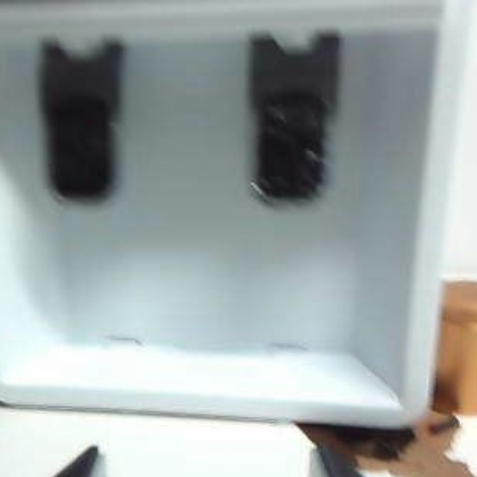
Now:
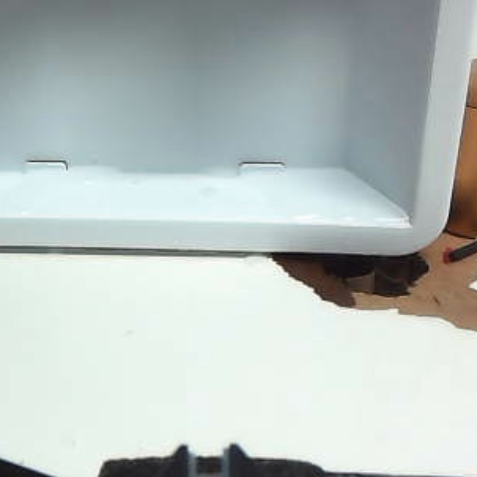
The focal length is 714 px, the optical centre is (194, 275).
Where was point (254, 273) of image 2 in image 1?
[282, 436]
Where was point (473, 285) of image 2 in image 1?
[447, 455]
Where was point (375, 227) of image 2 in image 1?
[374, 406]
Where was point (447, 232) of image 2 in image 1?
[431, 409]
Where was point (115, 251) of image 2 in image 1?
[176, 414]
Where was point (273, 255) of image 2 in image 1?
[296, 423]
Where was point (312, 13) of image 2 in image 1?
[326, 250]
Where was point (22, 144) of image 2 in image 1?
[107, 328]
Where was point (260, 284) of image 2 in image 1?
[286, 446]
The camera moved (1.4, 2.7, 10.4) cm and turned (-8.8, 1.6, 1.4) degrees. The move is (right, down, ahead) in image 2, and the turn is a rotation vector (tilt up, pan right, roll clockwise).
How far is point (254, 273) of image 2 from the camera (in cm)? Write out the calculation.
In image 1: (282, 436)
Lens distortion: small
With the camera's turn undone = (282, 436) rotated by (8.8, -1.6, -1.4) degrees = (263, 322)
Shift in y = 322 - 273 = 49 px
Pixels from centre = 322 - 275 = 47 px
Depth = (focal length × move down - pixels from centre × move ahead) / shift = (714 × 2.7 - 47 × 10.4) / 49 = (1927.8 - 488.8) / 49 = 1439 / 49 = 29.4 cm
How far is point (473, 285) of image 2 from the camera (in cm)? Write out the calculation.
In image 1: (447, 455)
Lens distortion: small
With the camera's turn undone = (447, 455) rotated by (8.8, -1.6, -1.4) degrees = (422, 335)
Shift in x = 422 - 473 = -51 px
Pixels from centre = 422 - 194 = 228 px
Depth = (focal length × move right - pixels from centre × move ahead) / shift = (714 × 1.4 - 228 × 10.4) / (-51) = (999.6 - 2371.2) / (-51) = -1371.6 / (-51) = 26.9 cm
